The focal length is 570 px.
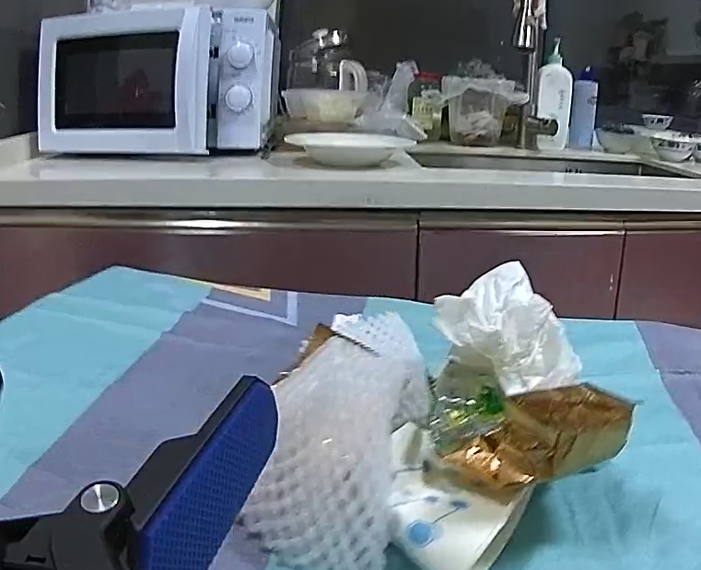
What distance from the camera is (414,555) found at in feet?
0.746

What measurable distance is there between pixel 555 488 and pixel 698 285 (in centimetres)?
80.5

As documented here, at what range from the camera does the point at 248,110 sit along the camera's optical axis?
0.927 metres

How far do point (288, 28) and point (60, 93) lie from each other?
0.619 meters

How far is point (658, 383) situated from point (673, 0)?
1.609m

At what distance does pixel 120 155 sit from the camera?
3.152ft

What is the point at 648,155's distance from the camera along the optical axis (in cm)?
126.3

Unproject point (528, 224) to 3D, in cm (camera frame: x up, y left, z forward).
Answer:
(9.3, -27.4, 84.3)

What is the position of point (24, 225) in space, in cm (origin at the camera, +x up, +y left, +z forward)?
(7.6, 53.3, 80.0)

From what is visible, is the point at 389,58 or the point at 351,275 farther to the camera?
the point at 389,58

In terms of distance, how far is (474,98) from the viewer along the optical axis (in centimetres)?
123.8

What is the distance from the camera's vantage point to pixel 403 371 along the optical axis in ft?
0.969

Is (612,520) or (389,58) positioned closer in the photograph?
(612,520)

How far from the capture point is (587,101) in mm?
1292

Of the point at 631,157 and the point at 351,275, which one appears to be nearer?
the point at 351,275

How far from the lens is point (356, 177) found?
83.1 cm

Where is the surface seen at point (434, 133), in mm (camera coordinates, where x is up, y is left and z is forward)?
(359, -194, 1305)

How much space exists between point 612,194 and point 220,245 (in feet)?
2.029

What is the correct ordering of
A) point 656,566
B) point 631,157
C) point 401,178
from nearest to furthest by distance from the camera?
point 656,566, point 401,178, point 631,157

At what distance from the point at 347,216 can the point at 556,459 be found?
0.635 meters

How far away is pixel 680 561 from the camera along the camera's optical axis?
0.705ft

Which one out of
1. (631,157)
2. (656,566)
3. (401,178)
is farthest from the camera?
(631,157)
